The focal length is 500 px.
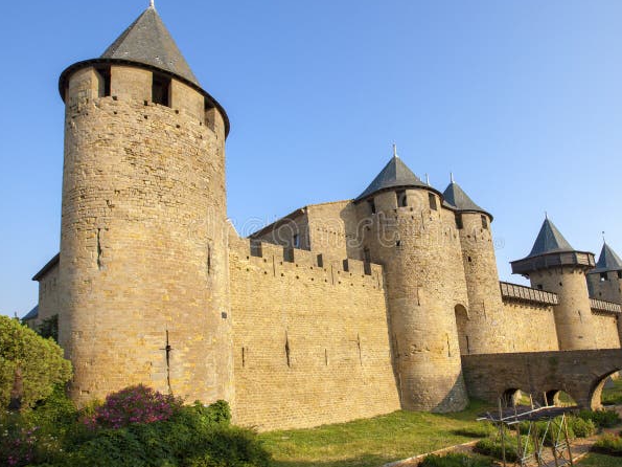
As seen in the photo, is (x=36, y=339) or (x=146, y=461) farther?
(x=36, y=339)

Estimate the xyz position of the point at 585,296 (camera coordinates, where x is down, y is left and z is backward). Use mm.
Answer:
(4049, -17555, -30784)

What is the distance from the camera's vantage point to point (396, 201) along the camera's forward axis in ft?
70.6

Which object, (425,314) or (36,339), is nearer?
(36,339)

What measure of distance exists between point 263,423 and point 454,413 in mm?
8452

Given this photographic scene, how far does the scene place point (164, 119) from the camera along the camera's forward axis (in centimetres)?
1238

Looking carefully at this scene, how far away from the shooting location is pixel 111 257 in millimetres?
11161

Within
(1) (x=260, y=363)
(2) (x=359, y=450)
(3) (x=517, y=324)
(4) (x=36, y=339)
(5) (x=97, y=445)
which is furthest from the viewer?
(3) (x=517, y=324)

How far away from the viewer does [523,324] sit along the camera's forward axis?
2727 cm

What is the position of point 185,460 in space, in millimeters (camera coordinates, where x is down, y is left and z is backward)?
(3870, 2129, -8832)

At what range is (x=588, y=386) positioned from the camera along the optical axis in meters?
17.7

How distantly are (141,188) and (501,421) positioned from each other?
8982mm

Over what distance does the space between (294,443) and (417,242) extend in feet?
33.6

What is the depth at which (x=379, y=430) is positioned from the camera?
16.1 meters

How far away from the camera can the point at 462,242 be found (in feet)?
80.5

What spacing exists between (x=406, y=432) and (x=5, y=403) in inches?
439

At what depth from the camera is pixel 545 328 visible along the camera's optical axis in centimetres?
2904

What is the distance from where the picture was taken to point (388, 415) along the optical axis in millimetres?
18767

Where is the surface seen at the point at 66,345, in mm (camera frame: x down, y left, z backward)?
(2330, 5114, -10940)

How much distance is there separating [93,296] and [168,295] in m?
1.51

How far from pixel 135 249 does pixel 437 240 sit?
1373cm

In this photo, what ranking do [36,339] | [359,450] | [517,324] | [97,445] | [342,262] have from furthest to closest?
[517,324]
[342,262]
[359,450]
[36,339]
[97,445]
